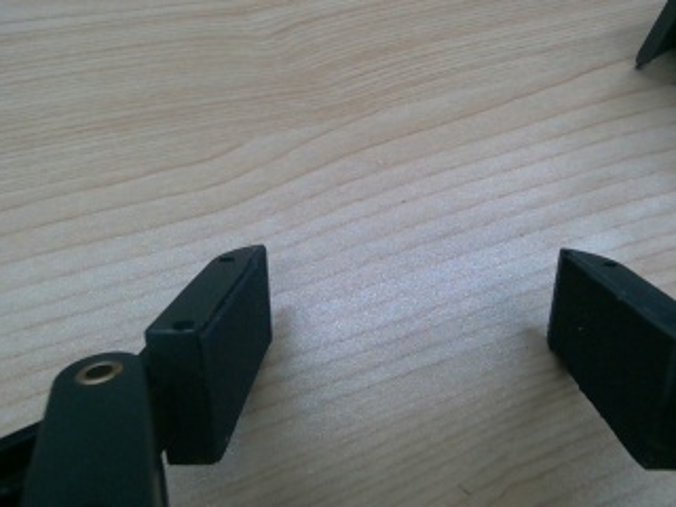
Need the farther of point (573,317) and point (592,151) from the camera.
point (592,151)
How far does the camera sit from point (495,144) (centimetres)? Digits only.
13.4
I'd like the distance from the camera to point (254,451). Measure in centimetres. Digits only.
9.7
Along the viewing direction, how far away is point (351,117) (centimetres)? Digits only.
14.1
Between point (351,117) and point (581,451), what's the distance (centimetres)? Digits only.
10.8
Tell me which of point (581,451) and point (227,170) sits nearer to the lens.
point (581,451)
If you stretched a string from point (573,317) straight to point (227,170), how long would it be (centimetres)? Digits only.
9.8
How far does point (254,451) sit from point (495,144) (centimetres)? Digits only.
10.5
